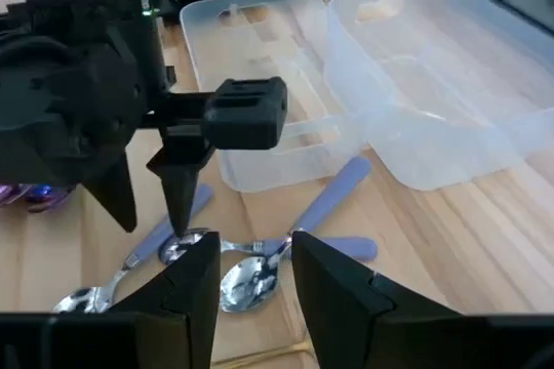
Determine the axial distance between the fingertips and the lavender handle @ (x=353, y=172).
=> 16.7 centimetres
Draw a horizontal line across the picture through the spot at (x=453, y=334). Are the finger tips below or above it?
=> above
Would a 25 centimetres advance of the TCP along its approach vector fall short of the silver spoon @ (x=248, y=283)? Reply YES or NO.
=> NO
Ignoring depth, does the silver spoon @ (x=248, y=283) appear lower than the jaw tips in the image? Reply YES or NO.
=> YES
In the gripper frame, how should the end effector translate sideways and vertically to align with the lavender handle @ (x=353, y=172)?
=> right: 9.3 centimetres / down: 3.1 centimetres
